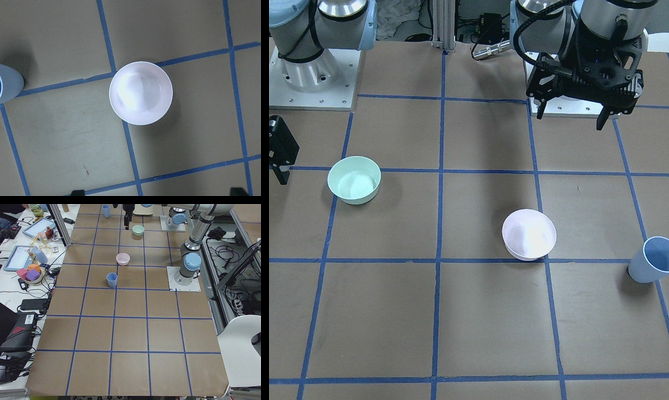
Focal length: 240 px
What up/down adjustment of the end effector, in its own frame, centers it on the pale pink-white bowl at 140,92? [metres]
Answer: Looks like 0.054 m up.
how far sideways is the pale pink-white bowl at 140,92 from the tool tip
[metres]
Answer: Looks like 0.008 m to the left.
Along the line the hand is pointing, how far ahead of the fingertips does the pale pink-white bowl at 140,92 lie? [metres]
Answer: 0.333 m from the fingertips.
